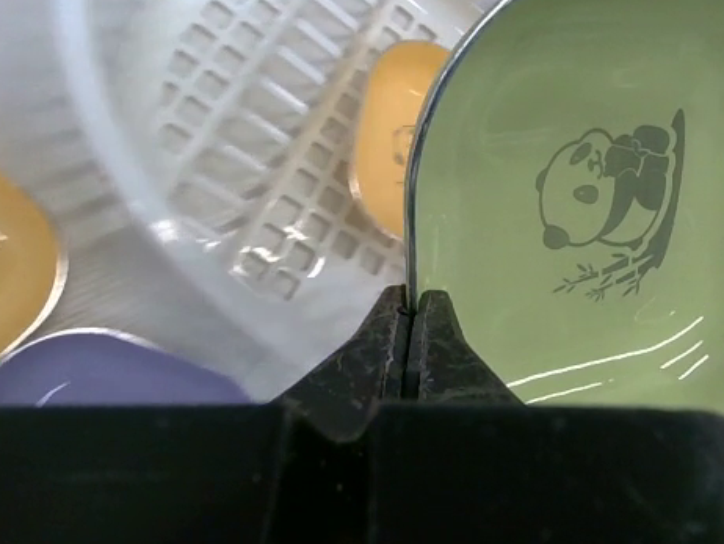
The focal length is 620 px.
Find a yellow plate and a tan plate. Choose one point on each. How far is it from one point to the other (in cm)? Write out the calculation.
Yellow plate: at (401, 77), depth ~ 38.5 cm
Tan plate: at (8, 265), depth ~ 31.1 cm
Gap across the image ~ 22.7 cm
Depth gap = 38.5 - 31.1 = 7.4 cm
Total distance = sqrt(gap across the image**2 + depth gap**2) = sqrt(22.7**2 + 7.4**2) = 23.9 cm
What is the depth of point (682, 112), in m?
0.18
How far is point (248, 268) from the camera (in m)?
0.38
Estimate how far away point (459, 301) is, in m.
0.17
